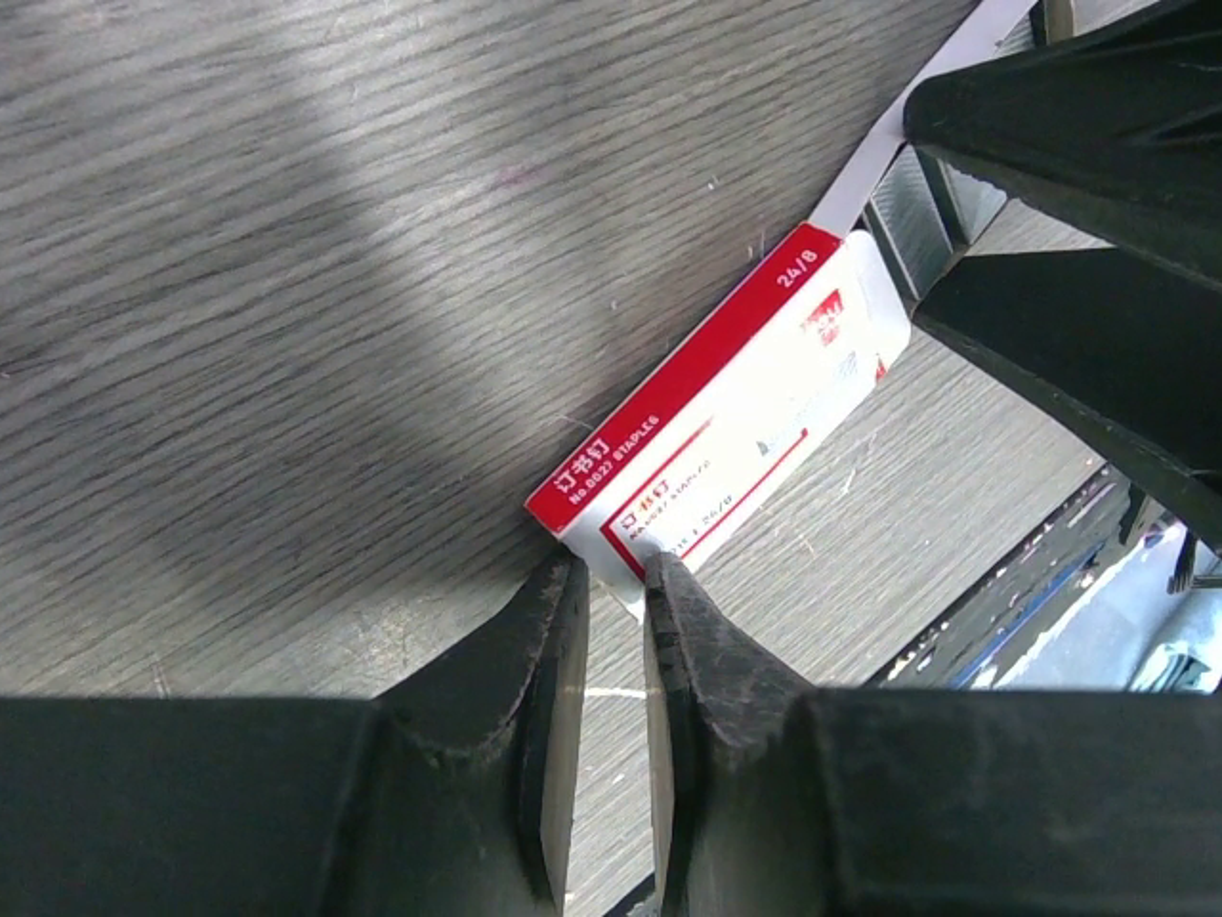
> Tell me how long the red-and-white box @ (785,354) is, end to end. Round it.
7 cm
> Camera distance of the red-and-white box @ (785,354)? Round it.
14 cm
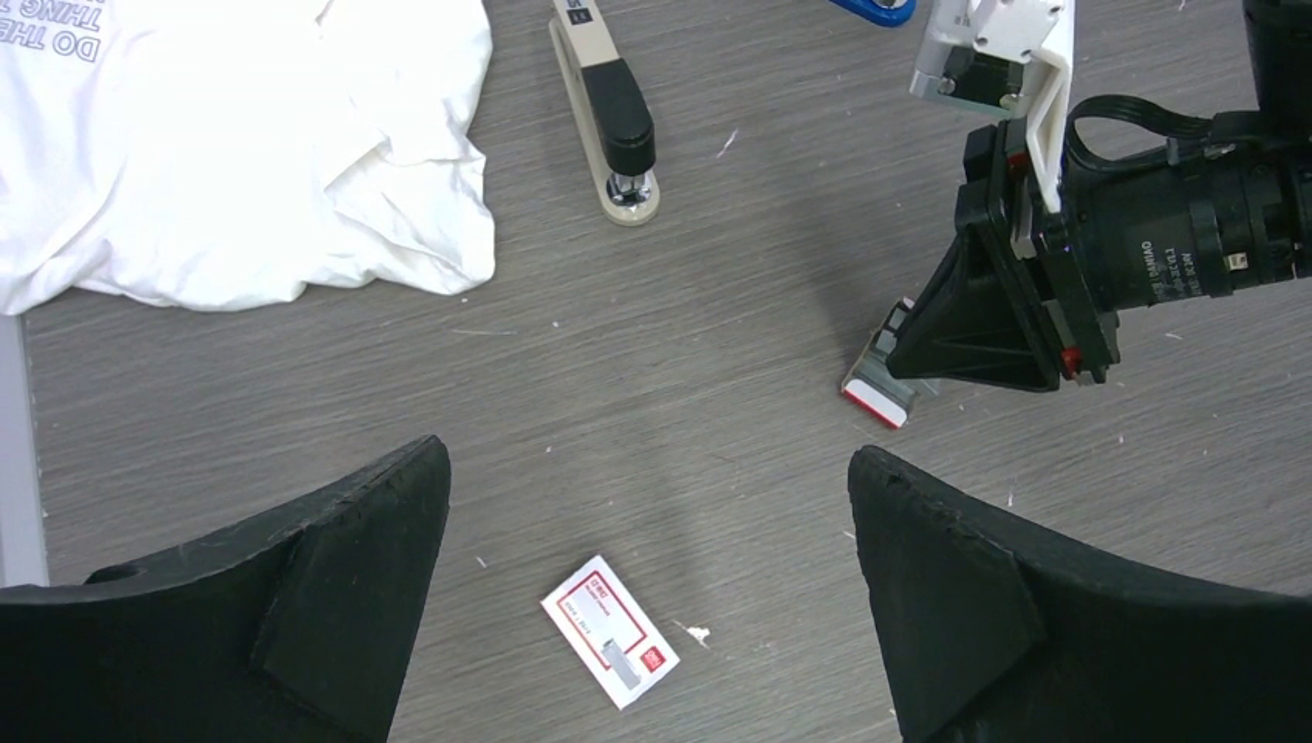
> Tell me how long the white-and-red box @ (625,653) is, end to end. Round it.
7 cm
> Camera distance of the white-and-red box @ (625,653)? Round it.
34 cm
